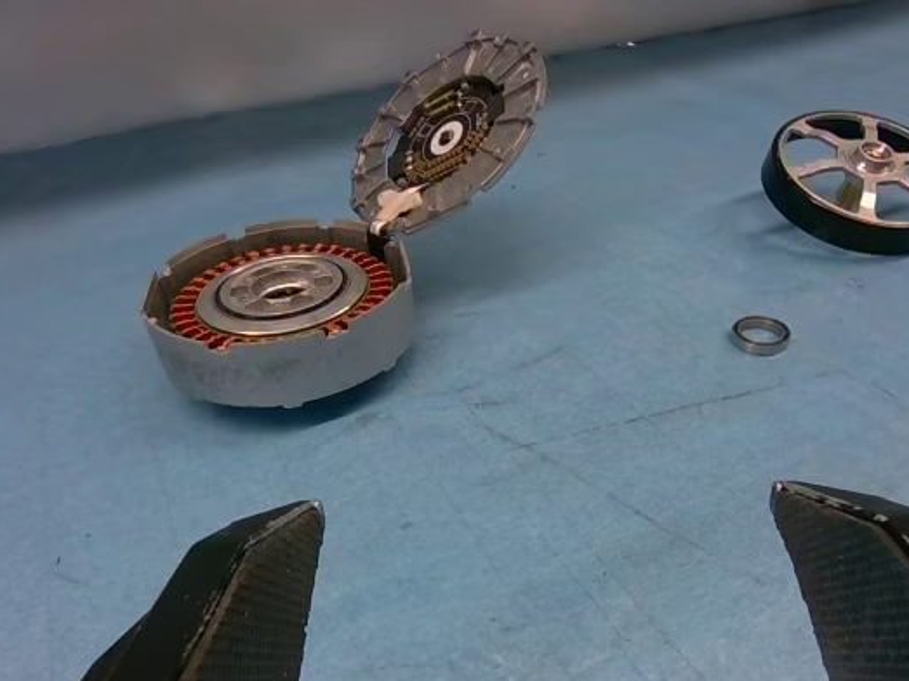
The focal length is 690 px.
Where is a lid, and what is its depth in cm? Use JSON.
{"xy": [456, 125], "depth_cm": 28.4}
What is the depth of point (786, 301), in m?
0.317
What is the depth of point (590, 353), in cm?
29.0
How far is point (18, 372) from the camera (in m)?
0.293
